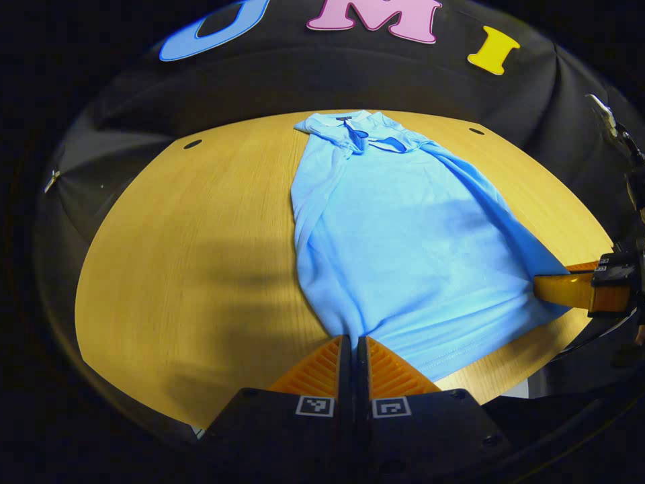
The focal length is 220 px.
From where the camera stands, is the spot at pixel (250,109) or the light-blue shirt at (398,242) closer?
light-blue shirt at (398,242)
From where the camera stands, is the spot at pixel (421,296) or the spot at pixel (483,195) closer?
spot at pixel (421,296)
From where the camera stands, is the spot at pixel (321,197) or the spot at pixel (529,181) closer?
spot at pixel (321,197)
From where the camera stands, is the spot at pixel (197,171) or the spot at pixel (239,353) closer?
spot at pixel (239,353)
Any idea how far the spot at pixel (197,171) is from the light-blue shirt at (398,242), in inches? Round it. Just the number.
14
